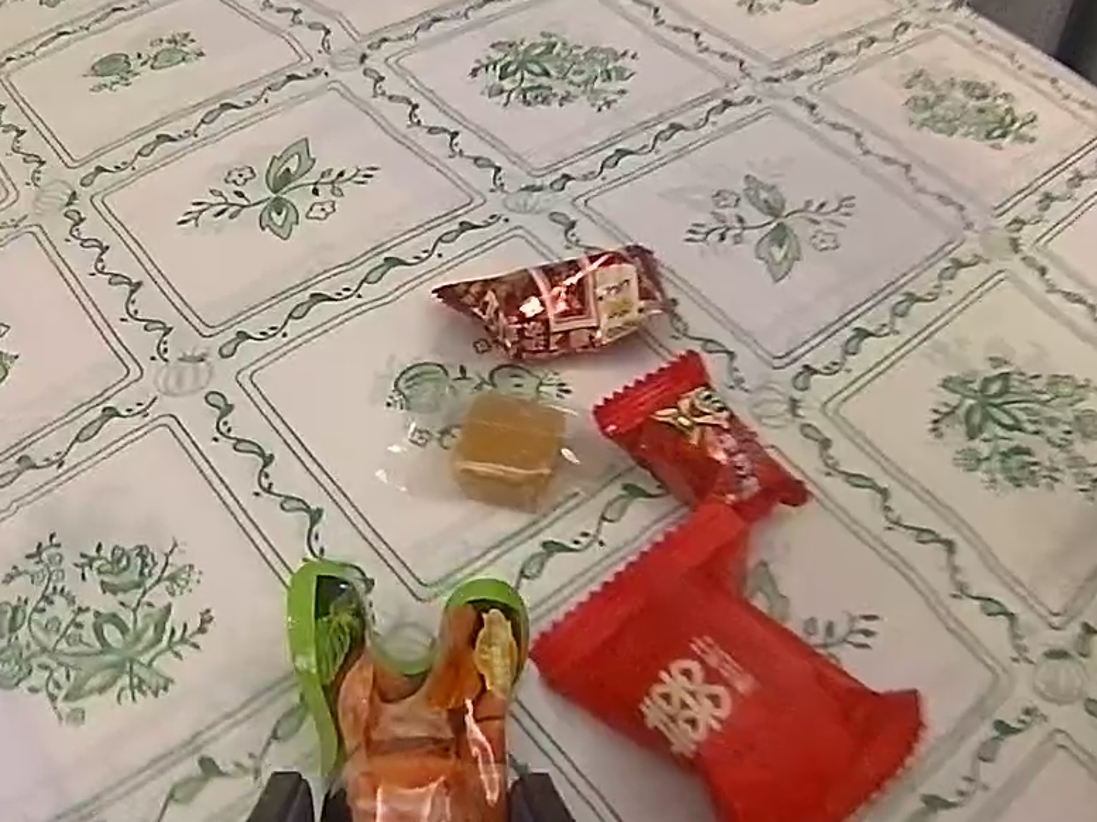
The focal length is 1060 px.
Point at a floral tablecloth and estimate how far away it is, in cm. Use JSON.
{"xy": [287, 171], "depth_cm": 27.9}
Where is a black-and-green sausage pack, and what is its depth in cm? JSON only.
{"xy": [421, 764], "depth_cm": 14.4}
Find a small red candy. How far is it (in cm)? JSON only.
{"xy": [703, 454], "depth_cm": 19.9}
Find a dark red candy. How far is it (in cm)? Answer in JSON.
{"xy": [555, 298], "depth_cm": 22.6}
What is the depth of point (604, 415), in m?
0.205
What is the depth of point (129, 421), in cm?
23.3
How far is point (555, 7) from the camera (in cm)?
32.0
